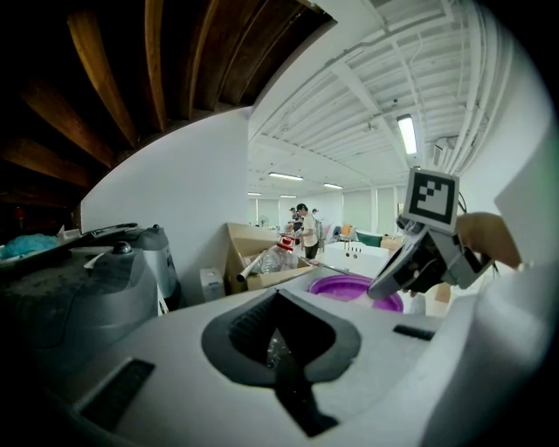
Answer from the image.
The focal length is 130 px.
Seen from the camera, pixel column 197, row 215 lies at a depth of 113.1 cm.
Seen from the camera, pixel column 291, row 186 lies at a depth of 548.8 cm.
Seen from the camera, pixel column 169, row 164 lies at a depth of 92.2 cm.
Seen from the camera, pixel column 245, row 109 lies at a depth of 129.4 cm.
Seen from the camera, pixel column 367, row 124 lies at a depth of 127.8 cm.
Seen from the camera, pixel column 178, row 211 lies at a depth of 102.1 cm.
